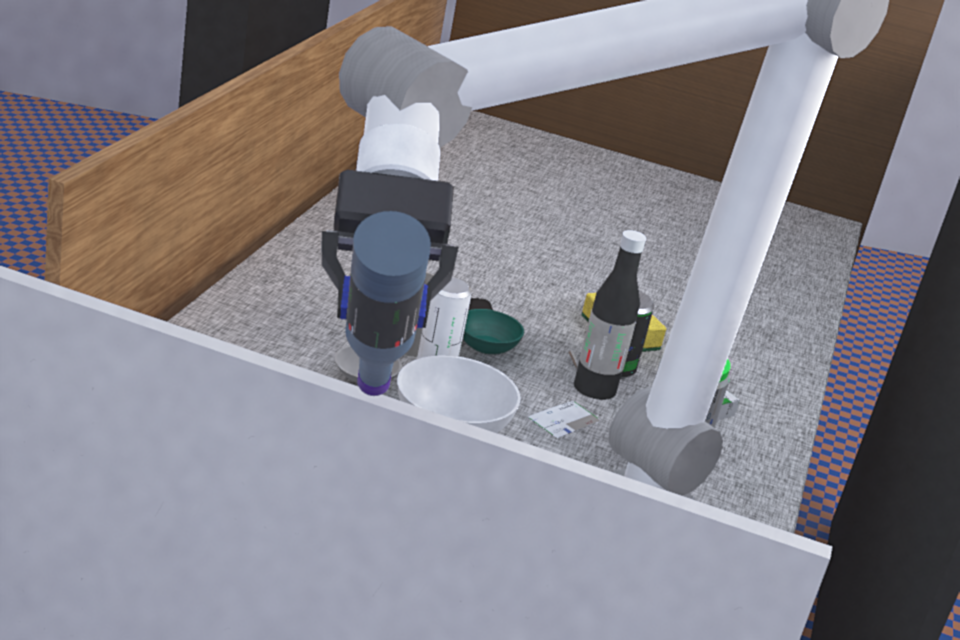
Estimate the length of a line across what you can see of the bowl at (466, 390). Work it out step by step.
True size ≈ 15.1 cm
Opposite edges: (402, 369), (517, 407)
Apparent size = √((517 - 402)² + (407 - 369)²) = 121 px
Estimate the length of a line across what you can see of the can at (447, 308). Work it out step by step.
True size ≈ 10.2 cm
Opposite edges: (438, 355), (453, 278)
Apparent size = √((453 - 438)² + (355 - 278)²) = 78 px
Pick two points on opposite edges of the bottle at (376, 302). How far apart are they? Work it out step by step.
True size ≈ 5.7 cm
Opposite edges: (348, 300), (419, 307)
Apparent size = √((419 - 348)² + (307 - 300)²) = 71 px
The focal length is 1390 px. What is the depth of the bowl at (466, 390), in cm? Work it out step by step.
Depth = focal length × true size / apparent size = 1390 × 15.1 / 121 = 173.5 cm
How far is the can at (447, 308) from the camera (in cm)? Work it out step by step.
Depth = focal length × true size / apparent size = 1390 × 10.2 / 78 = 181.8 cm
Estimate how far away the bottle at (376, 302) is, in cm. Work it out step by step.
Depth = focal length × true size / apparent size = 1390 × 5.7 / 71 = 111.6 cm
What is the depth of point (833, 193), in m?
2.60
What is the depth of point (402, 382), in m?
1.72
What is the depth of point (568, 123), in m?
2.71
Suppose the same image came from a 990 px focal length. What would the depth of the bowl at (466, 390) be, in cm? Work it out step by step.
Depth = focal length × true size / apparent size = 990 × 15.1 / 121 = 123.5 cm
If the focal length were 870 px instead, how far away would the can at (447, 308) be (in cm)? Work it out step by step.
Depth = focal length × true size / apparent size = 870 × 10.2 / 78 = 113.8 cm
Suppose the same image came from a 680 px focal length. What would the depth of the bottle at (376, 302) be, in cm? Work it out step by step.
Depth = focal length × true size / apparent size = 680 × 5.7 / 71 = 54.6 cm
